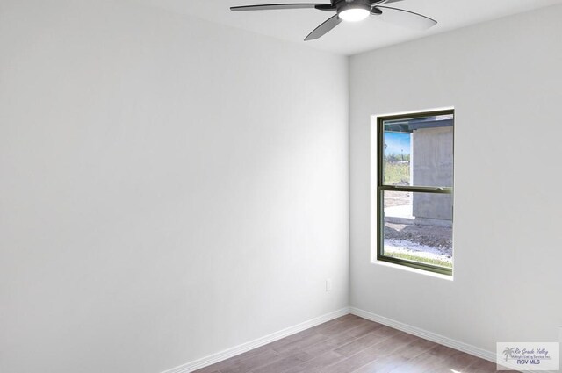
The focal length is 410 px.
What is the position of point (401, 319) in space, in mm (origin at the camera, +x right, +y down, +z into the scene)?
(1153, 1266, 3934)

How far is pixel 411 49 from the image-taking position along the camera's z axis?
12.3ft

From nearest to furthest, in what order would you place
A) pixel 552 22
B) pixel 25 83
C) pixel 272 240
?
pixel 25 83 < pixel 552 22 < pixel 272 240

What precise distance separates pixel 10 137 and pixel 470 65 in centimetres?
332

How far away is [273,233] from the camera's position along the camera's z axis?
369 centimetres

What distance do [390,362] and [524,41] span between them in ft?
8.72

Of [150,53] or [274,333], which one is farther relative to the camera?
[274,333]

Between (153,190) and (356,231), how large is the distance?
2236 millimetres

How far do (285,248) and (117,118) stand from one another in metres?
1.85

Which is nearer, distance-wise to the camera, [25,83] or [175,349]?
[25,83]

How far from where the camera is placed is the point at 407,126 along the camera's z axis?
402cm

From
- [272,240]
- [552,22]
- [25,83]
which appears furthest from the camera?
[272,240]

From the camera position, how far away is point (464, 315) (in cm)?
346

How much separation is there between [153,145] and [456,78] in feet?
8.22

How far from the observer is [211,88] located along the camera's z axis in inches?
128

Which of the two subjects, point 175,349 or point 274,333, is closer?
point 175,349

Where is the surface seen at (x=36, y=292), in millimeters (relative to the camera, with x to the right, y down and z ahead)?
(-1479, 643, 2492)

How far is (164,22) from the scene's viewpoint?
2980 mm

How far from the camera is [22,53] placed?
7.93ft

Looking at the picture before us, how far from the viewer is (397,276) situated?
156 inches

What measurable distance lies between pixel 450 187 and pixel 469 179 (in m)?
0.29

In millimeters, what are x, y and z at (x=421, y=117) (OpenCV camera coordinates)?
(1321, -654, 3885)

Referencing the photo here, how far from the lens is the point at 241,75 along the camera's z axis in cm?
342
